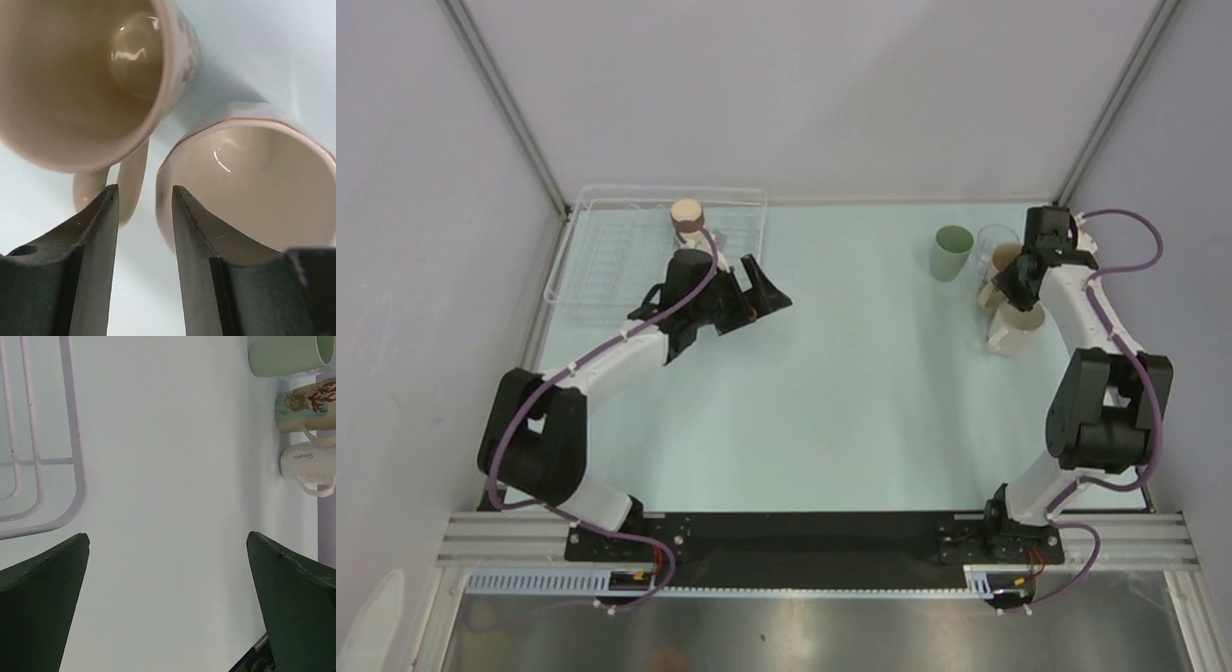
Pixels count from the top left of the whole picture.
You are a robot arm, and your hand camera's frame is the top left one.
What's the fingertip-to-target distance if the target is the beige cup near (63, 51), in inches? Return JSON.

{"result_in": 4}

